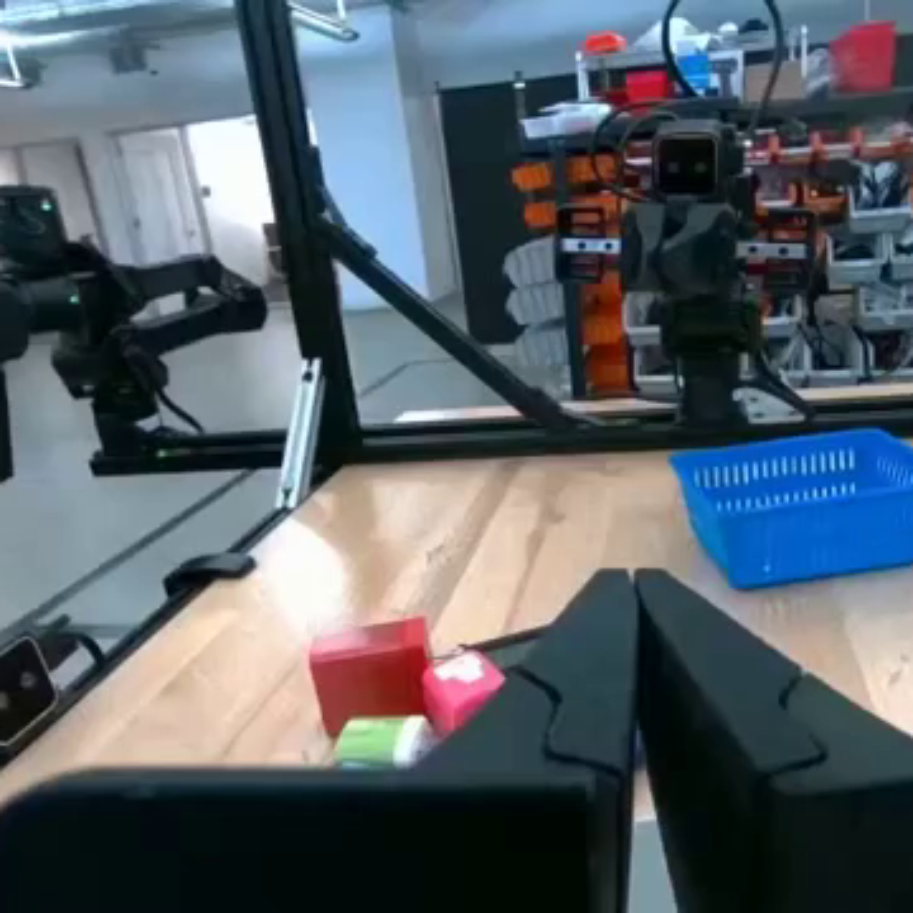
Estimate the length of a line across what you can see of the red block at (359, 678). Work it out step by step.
True size ≈ 5.1 cm
Edge pixels: (317, 689), (426, 663)
Size in pixels = √((426 − 317)² + (689 − 663)²) = 112 px
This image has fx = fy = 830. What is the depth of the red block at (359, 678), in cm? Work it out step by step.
Distance = focal length × true size ÷ size in pixels = 830 × 5.1 ÷ 112 = 37.8 cm
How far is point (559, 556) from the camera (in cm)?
57.0
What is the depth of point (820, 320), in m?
2.156
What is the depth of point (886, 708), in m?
0.380
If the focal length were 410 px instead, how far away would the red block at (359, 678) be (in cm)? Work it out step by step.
Distance = focal length × true size ÷ size in pixels = 410 × 5.1 ÷ 112 = 18.7 cm
